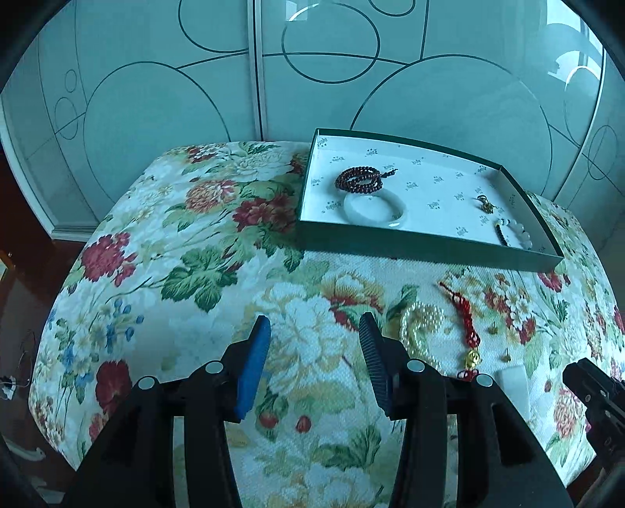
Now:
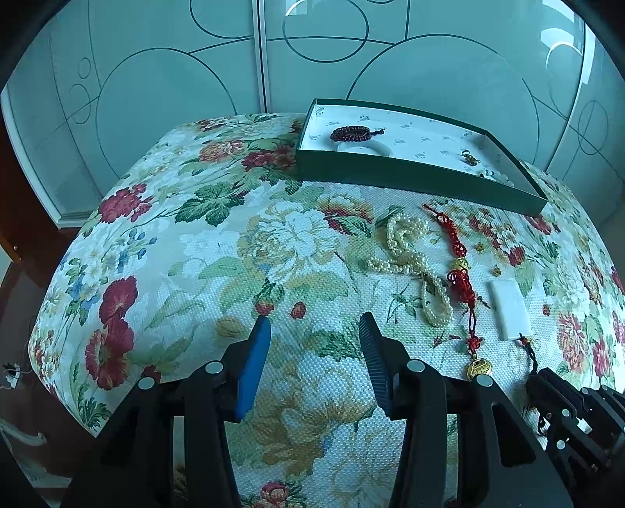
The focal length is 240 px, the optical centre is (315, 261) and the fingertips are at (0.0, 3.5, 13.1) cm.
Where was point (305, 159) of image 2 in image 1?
[307, 229]
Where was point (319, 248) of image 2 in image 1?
[324, 351]
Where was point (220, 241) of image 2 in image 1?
[213, 335]
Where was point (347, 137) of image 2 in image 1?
[355, 186]
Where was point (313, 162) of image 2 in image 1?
[316, 234]
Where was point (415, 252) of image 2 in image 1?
[428, 353]
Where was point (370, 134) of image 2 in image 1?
[380, 178]
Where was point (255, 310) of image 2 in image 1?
[259, 422]
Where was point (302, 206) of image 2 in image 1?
[304, 290]
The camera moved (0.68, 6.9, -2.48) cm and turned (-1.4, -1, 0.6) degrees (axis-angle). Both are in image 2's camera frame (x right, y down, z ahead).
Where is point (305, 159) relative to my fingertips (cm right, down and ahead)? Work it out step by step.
Same point in image 1: (307, 229)
Lens distortion: too large to triangulate
Depth ≈ 21.7 cm
Right of the camera ≈ -1.0 cm
Down from the camera ≈ -9.9 cm
From the fingertips = (right, down, depth) − fingertips = (-1.0, -9.9, 21.7) − (0.0, 3.5, 13.1) = (-1.0, -13.4, 8.6) cm
Between the fingers? no
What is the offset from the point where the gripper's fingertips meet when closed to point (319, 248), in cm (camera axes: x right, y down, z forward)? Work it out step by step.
Same point in image 1: (324, 351)
Lens distortion: small
Without the rotation = (324, 351) rotated by (1.4, 1, -0.6) degrees = (329, 344)
Shift in y = 344 − 248 = 96 px
Pixels from centre = 344 − 261 = 83 px
Depth = (focal length × move down − pixels from centre × move ahead) / shift = (240 × 6.9 − 83 × (-2.48)) / 96 = (1656 − (-205.84)) / 96 = 1861.84 / 96 = 19.4 cm
Right of the camera = (x − centre x) × depth / focal length = (319 − 315) × 19.4 / 240 = 0.3 cm
Down from the camera = (y − centre y) × depth / focal length = (248 − 261) × 19.4 / 240 = -1.1 cm
From the fingertips = (right, down, depth) − fingertips = (0.3, -1.1, 19.4) − (0.0, 3.5, 13.1) = (0.3, -4.6, 6.3) cm
Between the fingers? no
